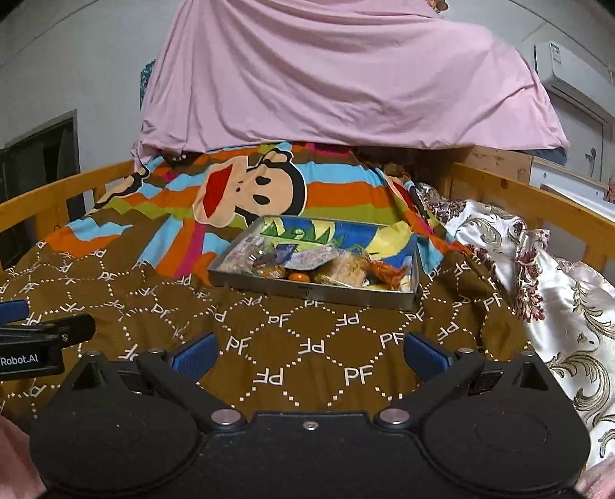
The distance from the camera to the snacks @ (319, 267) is 0.474 m.
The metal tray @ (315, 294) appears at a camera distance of 0.446 m.
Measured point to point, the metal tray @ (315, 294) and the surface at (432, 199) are 0.550 m apart.
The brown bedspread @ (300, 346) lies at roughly 0.350 m from the camera.
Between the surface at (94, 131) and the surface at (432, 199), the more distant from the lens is the surface at (94, 131).
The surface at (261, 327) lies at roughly 0.379 m from the camera.
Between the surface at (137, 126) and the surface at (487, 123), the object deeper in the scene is the surface at (137, 126).
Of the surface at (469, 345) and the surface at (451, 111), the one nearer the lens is the surface at (469, 345).
